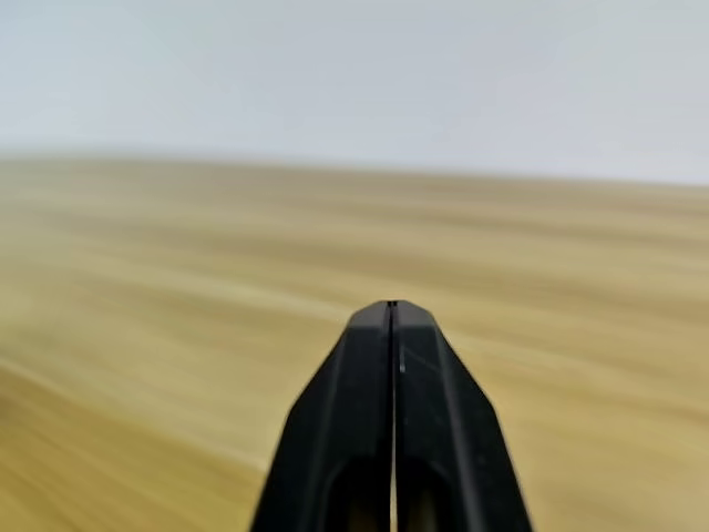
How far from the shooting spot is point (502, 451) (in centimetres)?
5.8

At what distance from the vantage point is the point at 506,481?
0.053 meters

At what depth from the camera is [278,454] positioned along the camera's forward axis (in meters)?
0.059

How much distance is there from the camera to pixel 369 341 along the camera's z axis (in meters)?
0.074

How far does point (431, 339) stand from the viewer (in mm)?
73
